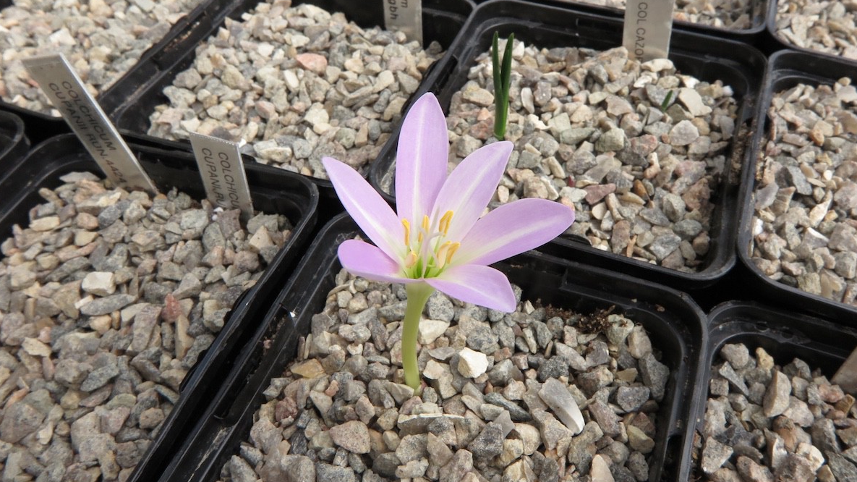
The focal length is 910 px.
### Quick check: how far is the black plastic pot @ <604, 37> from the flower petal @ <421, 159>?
0.153 metres

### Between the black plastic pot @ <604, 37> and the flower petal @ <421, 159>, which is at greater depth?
the black plastic pot

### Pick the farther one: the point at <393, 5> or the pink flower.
the point at <393, 5>

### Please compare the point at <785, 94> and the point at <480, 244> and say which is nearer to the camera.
the point at <480, 244>

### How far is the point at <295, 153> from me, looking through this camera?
0.306 metres

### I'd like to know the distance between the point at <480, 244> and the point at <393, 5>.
0.163 metres

